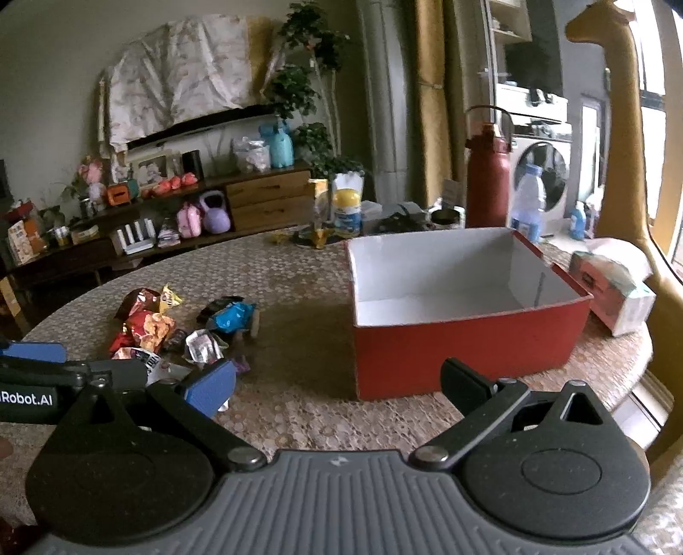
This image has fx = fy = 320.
> How far from the camera would you say point <360, 387> is?
[A] 15.0 cm
[B] 32.4 cm
B
> how far away is point <518, 127> from point <344, 328>
[A] 721.6 cm
[B] 174.8 cm
[C] 355.2 cm
B
> whether point <181, 460> is farther from the viewer than point <379, 335>
[A] No
[B] Yes
A
